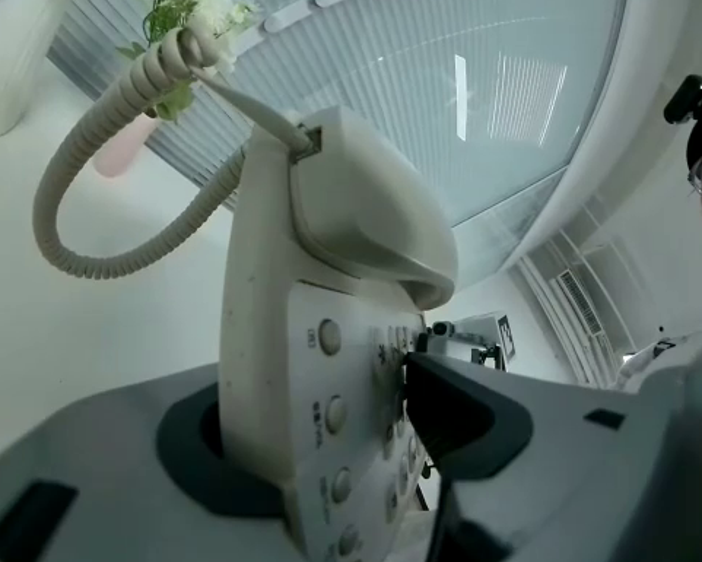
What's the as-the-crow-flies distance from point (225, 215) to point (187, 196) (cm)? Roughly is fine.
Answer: Approx. 11cm.
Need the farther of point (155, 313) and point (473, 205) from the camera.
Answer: Point (473, 205).
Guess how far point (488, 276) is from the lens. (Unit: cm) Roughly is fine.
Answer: Approx. 319cm.
